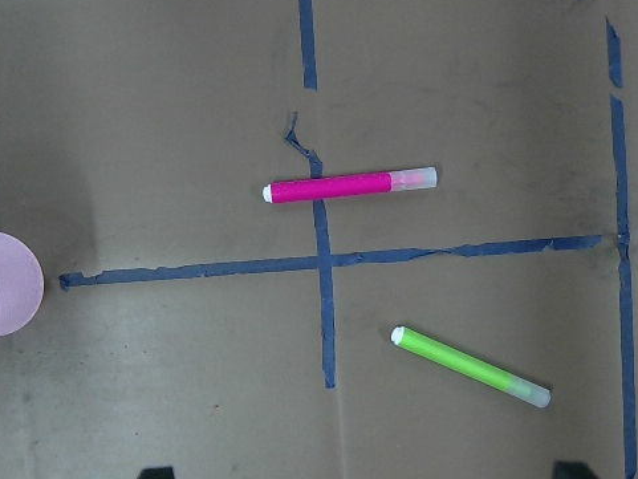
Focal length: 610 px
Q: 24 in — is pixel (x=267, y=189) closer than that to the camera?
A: yes
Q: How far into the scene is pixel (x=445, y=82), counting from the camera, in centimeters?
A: about 48.1 cm
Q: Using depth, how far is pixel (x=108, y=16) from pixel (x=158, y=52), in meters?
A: about 0.047 m
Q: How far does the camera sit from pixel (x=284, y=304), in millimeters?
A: about 486 mm
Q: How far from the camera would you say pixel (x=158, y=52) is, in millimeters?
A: about 477 mm
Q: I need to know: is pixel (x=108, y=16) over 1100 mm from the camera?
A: no
